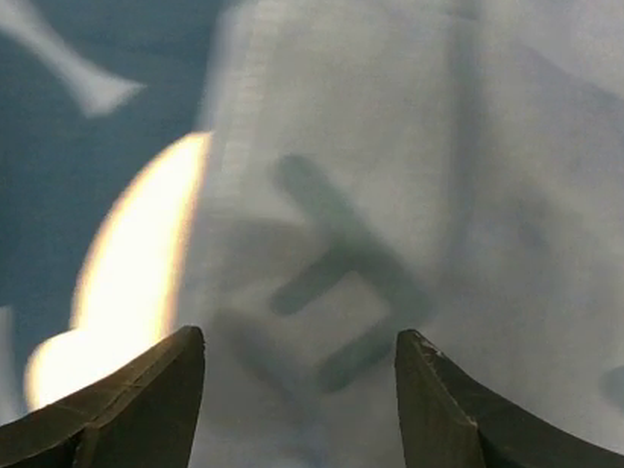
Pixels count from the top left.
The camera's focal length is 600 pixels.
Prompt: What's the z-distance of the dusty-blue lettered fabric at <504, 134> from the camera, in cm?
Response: 15.1 centimeters

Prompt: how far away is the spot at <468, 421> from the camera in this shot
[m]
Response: 0.085 meters

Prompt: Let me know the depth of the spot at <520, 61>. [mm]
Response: 149 millimeters

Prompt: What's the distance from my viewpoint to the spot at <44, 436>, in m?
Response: 0.079 meters

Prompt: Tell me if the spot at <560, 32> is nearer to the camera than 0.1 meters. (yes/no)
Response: no

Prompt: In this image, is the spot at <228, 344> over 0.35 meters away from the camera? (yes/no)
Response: no

